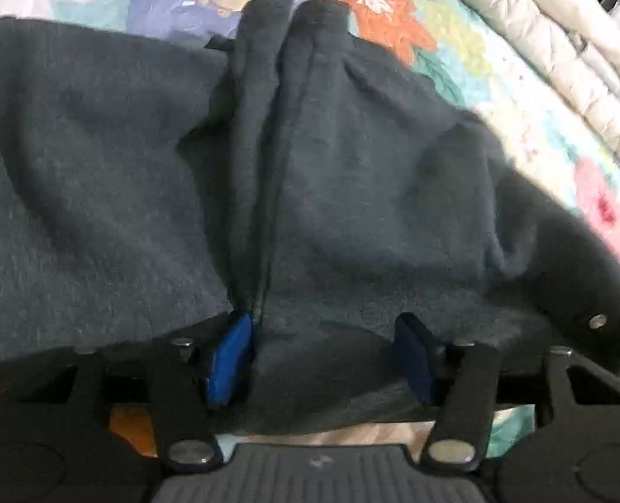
What's the spatial distance between point (118, 8) and the dark grey garment near (104, 186)? Use a full sentence.
The Euclidean distance from point (118, 8) to the dark grey garment near (104, 186) measures 123 millimetres.

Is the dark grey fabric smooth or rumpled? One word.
Rumpled

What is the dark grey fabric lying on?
The dark grey fabric is lying on a colourful floral fabric.

Give me the range from the camera to the dark grey garment near (104, 186). Use a full sentence.
The range from the camera to the dark grey garment near (104, 186) is 134 millimetres.

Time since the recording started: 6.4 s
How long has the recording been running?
The recording has been running for 6.4 s.

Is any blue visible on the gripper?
Yes, there is blue on the gripper's fingers.

Range to the spot near (551, 25)? Tell me briefly.
The spot near (551, 25) sits 515 millimetres from the camera.

From where the camera is, is point (188, 243) the more distant one compared to point (565, 408)?
Yes

